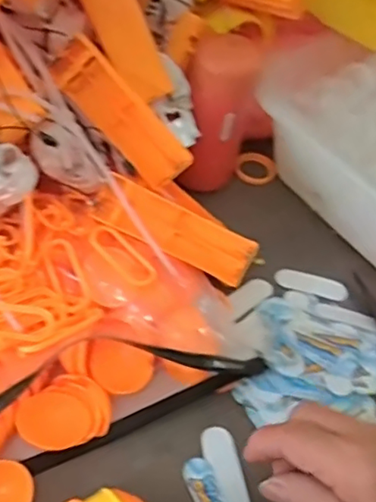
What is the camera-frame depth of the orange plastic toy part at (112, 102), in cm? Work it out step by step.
Edges: (63, 51), (175, 177)
True size across the line of sight ≈ 11.4 cm
Apparent size = √((175 − 63)² + (177 − 51)²) = 169 px
Focal length ≈ 570 px
Depth = focal length × true size ÷ apparent size = 570 × 11.4 ÷ 169 = 38.4 cm
